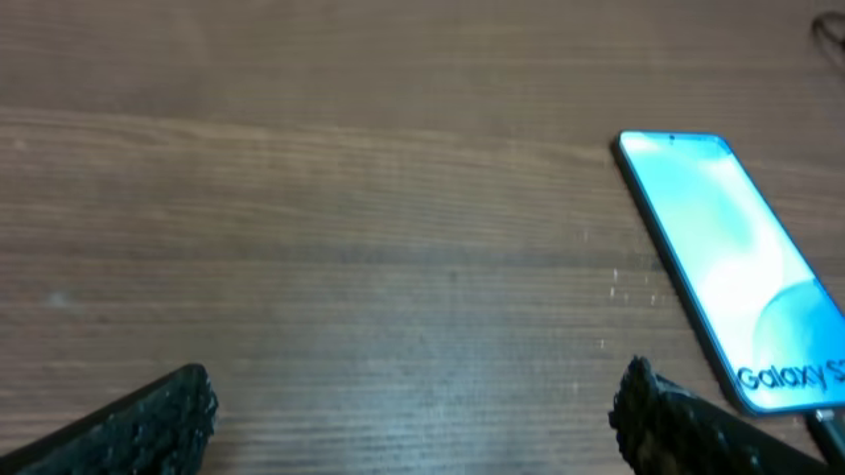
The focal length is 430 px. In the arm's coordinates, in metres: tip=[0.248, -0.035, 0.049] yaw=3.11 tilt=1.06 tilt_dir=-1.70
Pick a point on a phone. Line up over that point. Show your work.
Phone: pixel (767, 318)
Where the gripper would land: (387, 438)
Gap right in the picture ≈ 0.169 m
Gap up in the picture ≈ 0.052 m
Picture right, in the arm's axes = (cos(yaw), sin(yaw)) = (cos(3.11), sin(3.11)) = (-1.000, 0.032)
Picture up, in the arm's axes = (-sin(yaw), cos(yaw)) = (-0.032, -1.000)
Move = gap right * picture right + gap up * picture up = 0.169 * (-1.000, 0.032) + 0.052 * (-0.032, -1.000) = (-0.171, -0.047) m
New position = tip + move = (0.248, -0.035) + (-0.171, -0.047) = (0.077, -0.082) m
Length of the move = sqrt((-0.171)^2 + (-0.047)^2) = 0.177 m
Lined up to begin with (within 0.02 m)? 0.177 >= 0.02, so no
